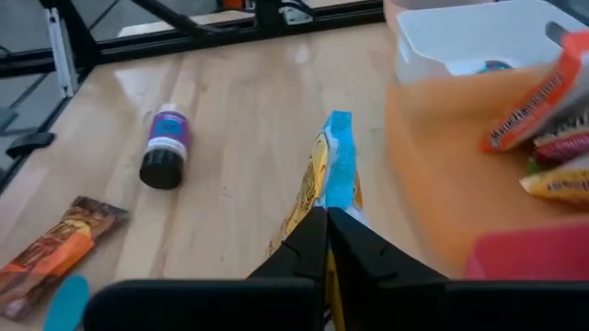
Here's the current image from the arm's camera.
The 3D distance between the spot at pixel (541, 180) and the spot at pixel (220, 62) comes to 50.1 centimetres.
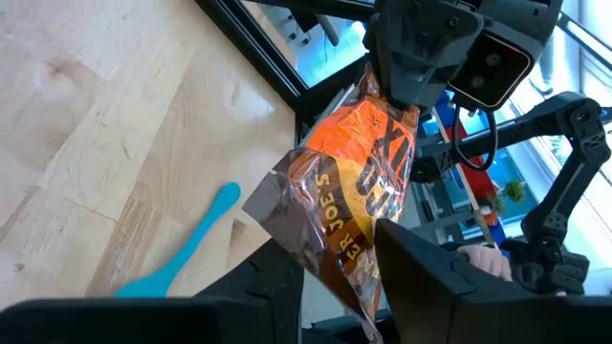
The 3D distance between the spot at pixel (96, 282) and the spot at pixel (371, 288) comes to 15.9 centimetres.
